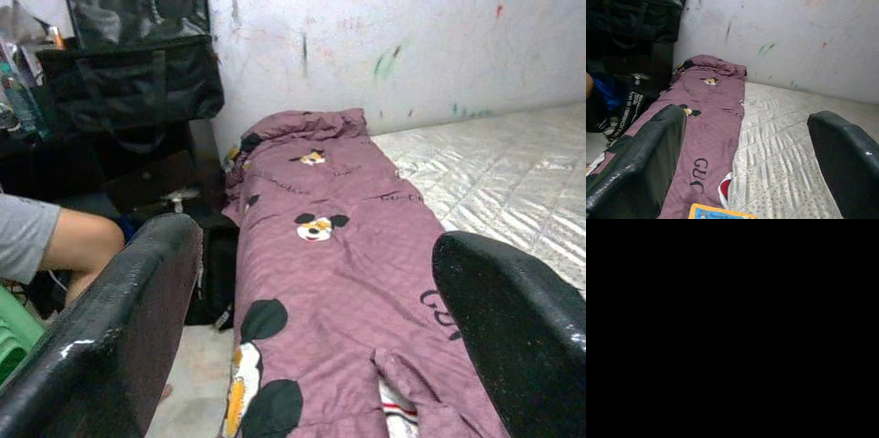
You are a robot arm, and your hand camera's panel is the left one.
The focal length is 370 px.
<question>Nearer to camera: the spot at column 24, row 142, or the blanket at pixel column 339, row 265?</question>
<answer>It looks like the blanket at pixel column 339, row 265 is nearer.</answer>
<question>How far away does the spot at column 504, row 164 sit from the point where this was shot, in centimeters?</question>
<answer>Depth: 107.6 cm.</answer>
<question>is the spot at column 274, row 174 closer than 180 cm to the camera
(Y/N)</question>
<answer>Y</answer>
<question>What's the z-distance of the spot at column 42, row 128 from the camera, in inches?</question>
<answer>Around 44.2 in.</answer>
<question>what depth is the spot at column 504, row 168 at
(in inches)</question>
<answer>Estimated at 41.1 in.</answer>
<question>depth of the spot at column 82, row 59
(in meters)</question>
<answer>About 0.931 m.</answer>
